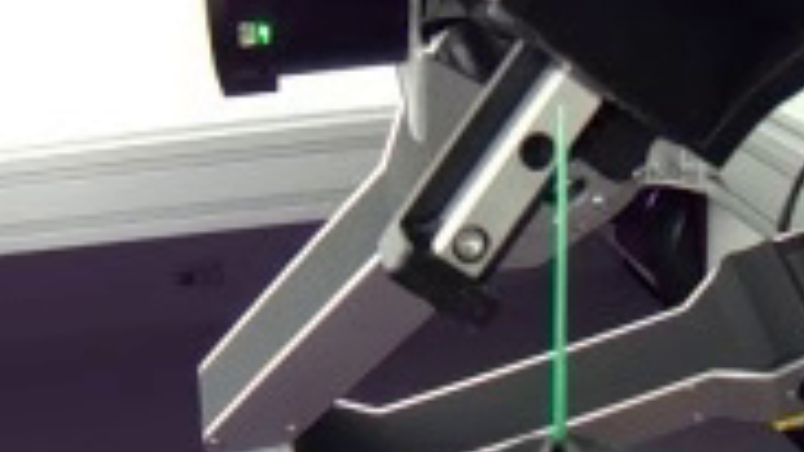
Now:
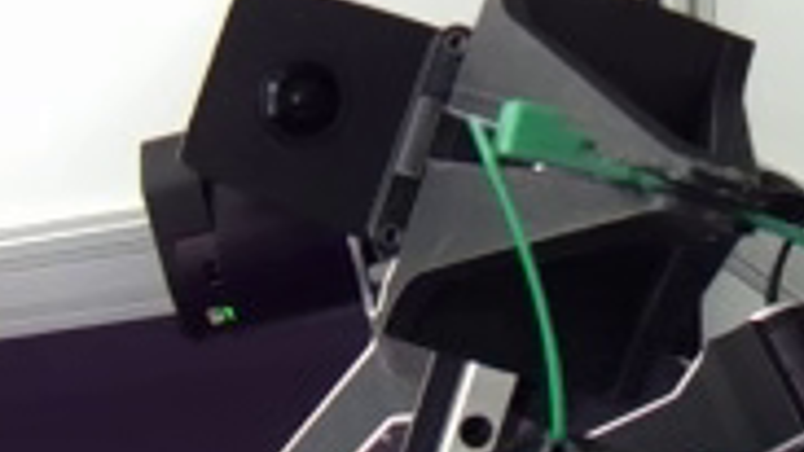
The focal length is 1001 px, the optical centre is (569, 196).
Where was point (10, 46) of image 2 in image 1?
out of view
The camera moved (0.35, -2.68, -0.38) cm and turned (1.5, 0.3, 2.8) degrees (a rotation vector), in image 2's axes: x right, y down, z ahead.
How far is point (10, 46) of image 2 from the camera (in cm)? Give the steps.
Match in image 1: out of view, so can't triangulate
Depth by eye ≈ 66.5 cm
